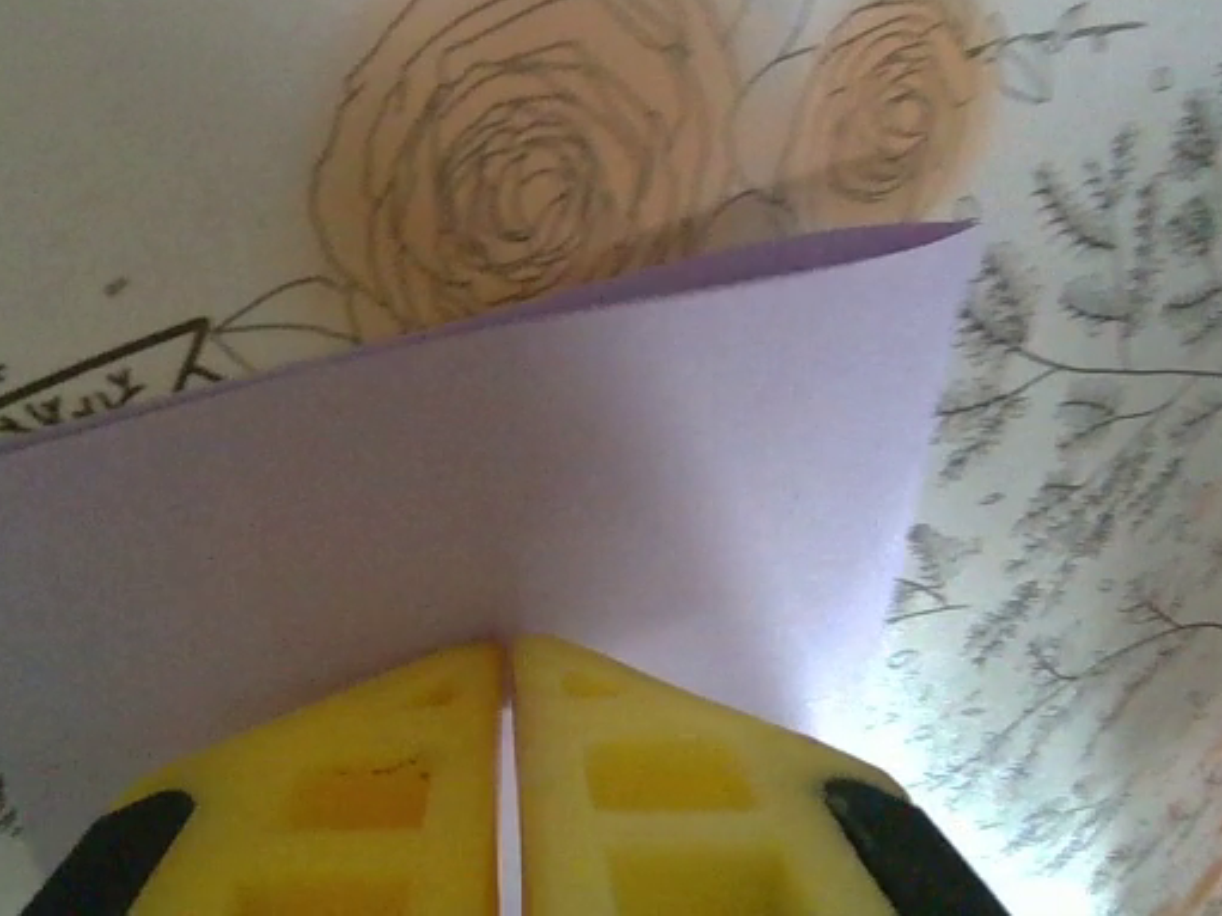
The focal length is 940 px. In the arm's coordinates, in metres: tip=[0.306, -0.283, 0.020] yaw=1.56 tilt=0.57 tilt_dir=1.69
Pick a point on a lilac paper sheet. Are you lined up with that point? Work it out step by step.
Lilac paper sheet: pixel (656, 467)
Where the gripper would land: (499, 673)
Gap right in the image: about 0.017 m
Gap up in the image: about 0.020 m
Image right, in the arm's axes = (cos(yaw), sin(yaw)) = (cos(1.56), sin(1.56)) = (0.011, 1.000)
Image up, in the arm's axes = (-sin(yaw), cos(yaw)) = (-1.000, 0.011)
Move = gap right * image right + gap up * image up = 0.017 * (0.011, 1.000) + 0.020 * (-1.000, 0.011) = (-0.020, 0.017) m
Target = tip + move = (0.306, -0.283) + (-0.020, 0.017) = (0.286, -0.266) m
Length of the move = sqrt((-0.020)^2 + 0.017^2) = 0.026 m
Lined up (within 0.02 m)? 0.026 >= 0.02, so no
